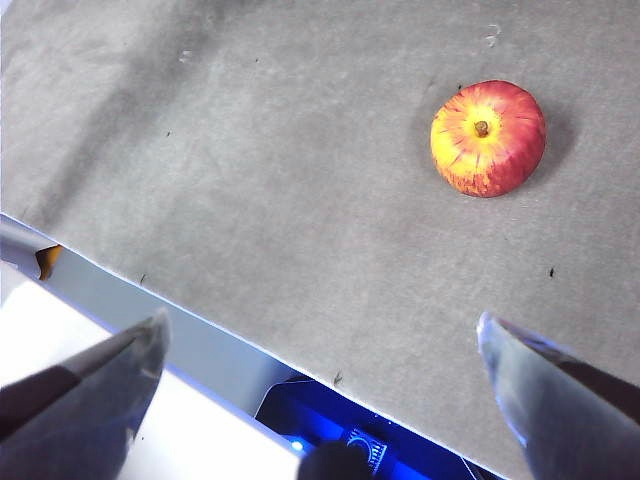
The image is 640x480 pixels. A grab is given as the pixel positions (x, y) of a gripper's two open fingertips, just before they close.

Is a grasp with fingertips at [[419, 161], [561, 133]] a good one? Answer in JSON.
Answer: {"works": true}

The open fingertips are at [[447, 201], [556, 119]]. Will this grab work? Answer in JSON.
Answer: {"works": true}

